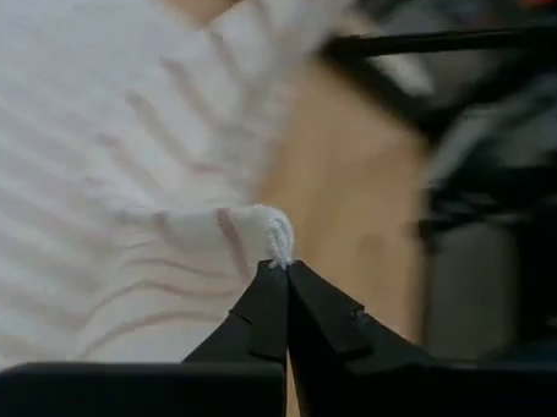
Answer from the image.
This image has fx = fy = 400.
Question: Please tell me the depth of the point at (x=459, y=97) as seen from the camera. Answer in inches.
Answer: Roughly 26.4 in.

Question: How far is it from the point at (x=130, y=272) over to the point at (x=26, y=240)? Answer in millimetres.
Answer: Roughly 84 mm.

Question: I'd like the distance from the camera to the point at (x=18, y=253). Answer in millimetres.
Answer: Roughly 286 mm.

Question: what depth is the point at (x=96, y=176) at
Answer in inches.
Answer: Roughly 13.5 in.

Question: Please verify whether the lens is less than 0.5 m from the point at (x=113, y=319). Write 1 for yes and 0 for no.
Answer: 1

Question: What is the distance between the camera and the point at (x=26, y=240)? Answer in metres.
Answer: Roughly 0.293 m.

